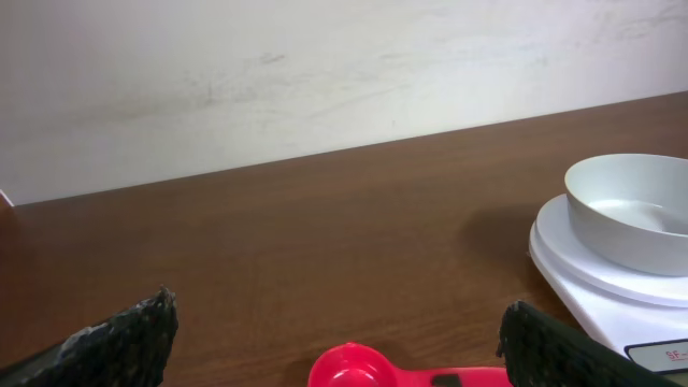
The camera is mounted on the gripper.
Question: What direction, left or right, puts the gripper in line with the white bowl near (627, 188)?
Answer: The lateral correction needed for the white bowl near (627, 188) is to the right.

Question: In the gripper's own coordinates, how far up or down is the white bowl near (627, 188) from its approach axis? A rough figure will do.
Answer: For the arm to point straight at the white bowl near (627, 188), its up/down shift in the tool frame is 61 mm down.

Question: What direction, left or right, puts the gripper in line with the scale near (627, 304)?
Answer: The lateral correction needed for the scale near (627, 304) is to the right.

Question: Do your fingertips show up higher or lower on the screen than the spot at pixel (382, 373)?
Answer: In the 2D image, the fingertips appear higher than the spot at pixel (382, 373).

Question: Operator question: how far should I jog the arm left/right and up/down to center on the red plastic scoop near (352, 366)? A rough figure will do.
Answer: The gripper is lined up with the red plastic scoop near (352, 366) once it moves 6 mm right and 144 mm down.

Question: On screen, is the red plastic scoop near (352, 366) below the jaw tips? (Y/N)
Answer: Y.

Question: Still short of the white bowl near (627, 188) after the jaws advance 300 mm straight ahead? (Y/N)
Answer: N

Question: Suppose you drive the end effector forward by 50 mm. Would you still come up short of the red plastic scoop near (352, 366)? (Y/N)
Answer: Y

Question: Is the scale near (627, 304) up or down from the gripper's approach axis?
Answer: In the end effector's frame, pointing straight at the scale near (627, 304) requires the gripper to move down.

